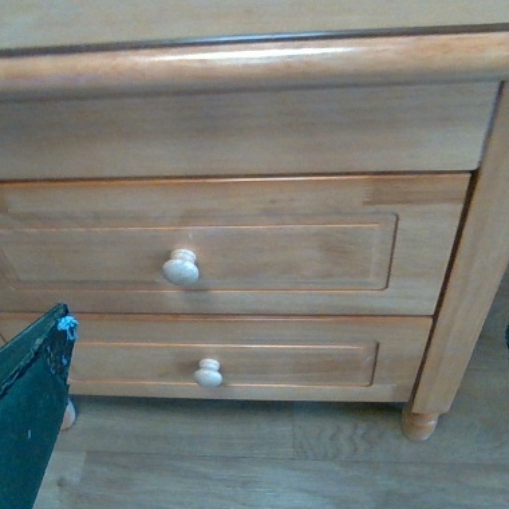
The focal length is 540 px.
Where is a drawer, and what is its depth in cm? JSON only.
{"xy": [344, 244], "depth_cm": 35.6}
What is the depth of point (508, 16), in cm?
24.8
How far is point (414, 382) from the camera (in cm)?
48.5
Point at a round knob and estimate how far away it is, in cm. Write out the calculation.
Position in the image: (180, 271)
Edge pixels: (162, 267), (197, 267)
Size in pixels = 197 - 162 = 35 px
True size ~ 2.3 cm
Distance = focal length * true size / size in pixels = 540 * 2.3 / 35 = 35.5 cm
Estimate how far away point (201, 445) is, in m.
0.611
